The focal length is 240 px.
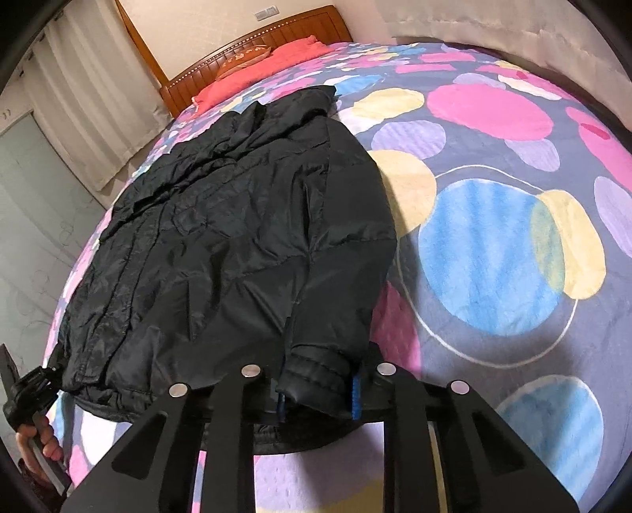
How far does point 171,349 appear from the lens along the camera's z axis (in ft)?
0.49

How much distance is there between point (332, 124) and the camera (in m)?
0.22

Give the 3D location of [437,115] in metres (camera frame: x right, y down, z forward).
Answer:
(0.128, -0.161, 0.203)

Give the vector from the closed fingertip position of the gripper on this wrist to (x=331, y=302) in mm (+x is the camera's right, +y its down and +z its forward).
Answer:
(4, -20, -26)

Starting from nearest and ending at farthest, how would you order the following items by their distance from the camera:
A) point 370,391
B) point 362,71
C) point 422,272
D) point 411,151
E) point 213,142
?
point 370,391 → point 422,272 → point 411,151 → point 213,142 → point 362,71

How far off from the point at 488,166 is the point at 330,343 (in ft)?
0.58

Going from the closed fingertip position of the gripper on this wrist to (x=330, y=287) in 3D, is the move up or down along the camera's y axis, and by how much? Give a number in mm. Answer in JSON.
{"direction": "up", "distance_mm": 26}

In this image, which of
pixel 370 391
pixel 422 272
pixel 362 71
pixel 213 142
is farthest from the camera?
pixel 362 71

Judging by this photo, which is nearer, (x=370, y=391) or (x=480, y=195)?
(x=370, y=391)

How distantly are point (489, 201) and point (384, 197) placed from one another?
0.248 ft

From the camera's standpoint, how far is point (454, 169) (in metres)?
0.16

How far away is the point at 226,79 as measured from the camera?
3.358 ft

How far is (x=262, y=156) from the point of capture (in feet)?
0.81

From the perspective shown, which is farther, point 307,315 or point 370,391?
point 307,315

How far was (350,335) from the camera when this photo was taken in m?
0.09

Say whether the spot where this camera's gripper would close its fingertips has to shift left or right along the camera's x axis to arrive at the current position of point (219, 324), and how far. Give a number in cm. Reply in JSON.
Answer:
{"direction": "left", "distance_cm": 6.8}

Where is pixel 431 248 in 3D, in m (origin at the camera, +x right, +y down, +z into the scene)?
(0.067, -0.009, 0.133)

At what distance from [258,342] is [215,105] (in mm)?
1429

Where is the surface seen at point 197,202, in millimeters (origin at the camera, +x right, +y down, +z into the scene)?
(-141, -72, 250)

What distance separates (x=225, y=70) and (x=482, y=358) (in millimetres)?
1615

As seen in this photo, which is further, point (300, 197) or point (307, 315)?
point (300, 197)

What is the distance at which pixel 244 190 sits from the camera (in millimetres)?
226

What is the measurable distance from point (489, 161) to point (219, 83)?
1510 millimetres

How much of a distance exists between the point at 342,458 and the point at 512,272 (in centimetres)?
13.2

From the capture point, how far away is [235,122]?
306mm

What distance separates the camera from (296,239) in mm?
164

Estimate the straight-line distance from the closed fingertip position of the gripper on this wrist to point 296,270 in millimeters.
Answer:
43
